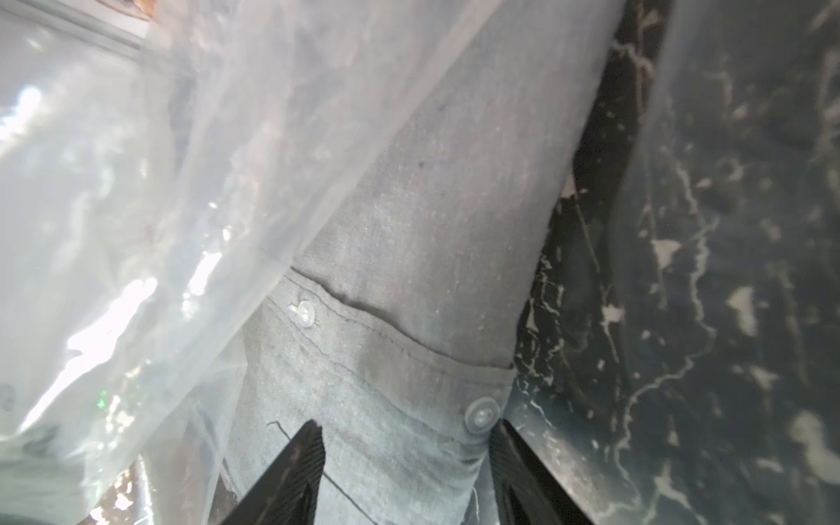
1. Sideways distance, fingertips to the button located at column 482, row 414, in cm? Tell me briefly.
About 2.3 cm right, I think.
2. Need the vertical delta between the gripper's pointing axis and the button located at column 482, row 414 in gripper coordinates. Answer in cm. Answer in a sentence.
I'd say 0.7 cm up.
